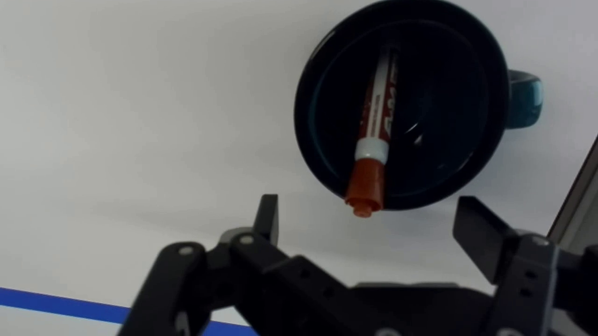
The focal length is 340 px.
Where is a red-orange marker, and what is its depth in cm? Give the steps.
Position in the image: (373, 136)
Endpoints: (359, 131), (391, 135)
Size in pixels = sqrt((391 - 359)**2 + (135 - 131)**2) = 32 px
Real size ~ 1.7 cm
Distance = focal length * real size / size in pixels = 340 * 1.7 / 32 = 18.1 cm
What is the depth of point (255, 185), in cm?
28.5
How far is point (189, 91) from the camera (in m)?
0.256
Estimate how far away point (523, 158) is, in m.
0.262
